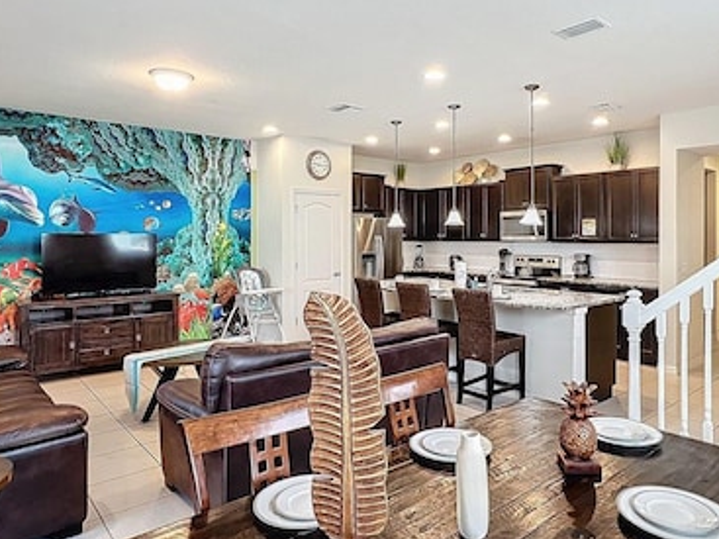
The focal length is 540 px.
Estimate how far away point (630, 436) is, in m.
1.817
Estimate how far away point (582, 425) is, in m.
1.558
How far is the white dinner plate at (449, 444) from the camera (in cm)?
172.8
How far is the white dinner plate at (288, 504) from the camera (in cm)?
133.7
